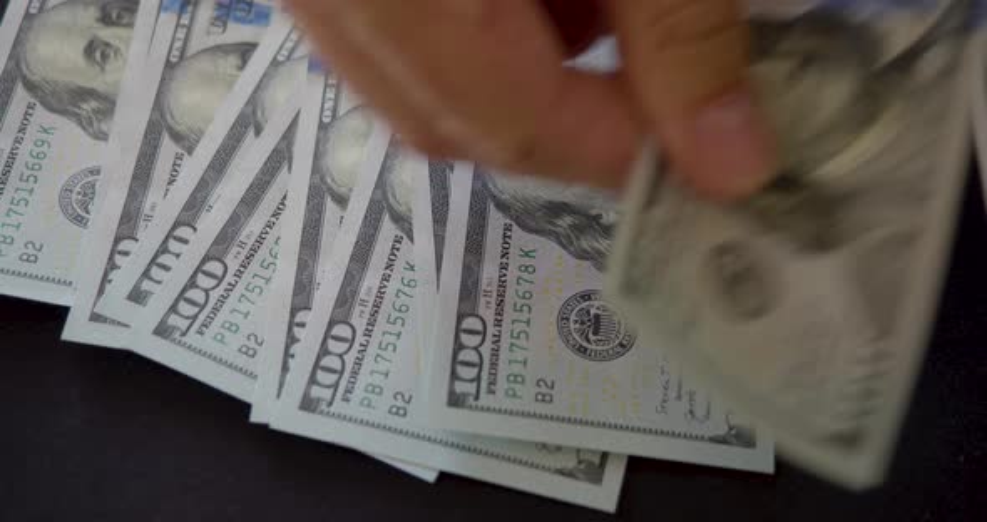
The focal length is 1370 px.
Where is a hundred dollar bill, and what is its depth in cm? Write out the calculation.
Position in the image: (308, 241)
Edges: (265, 419), (318, 71)
Apparent size = √((318 − 265)² + (419 − 71)²) = 352 px
Real size ≈ 6.8 cm
Distance from the camera = focal length × real size ÷ apparent size = 1370 × 6.8 ÷ 352 = 26.5 cm
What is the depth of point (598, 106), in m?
0.184
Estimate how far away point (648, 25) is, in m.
0.177
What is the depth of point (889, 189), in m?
0.184
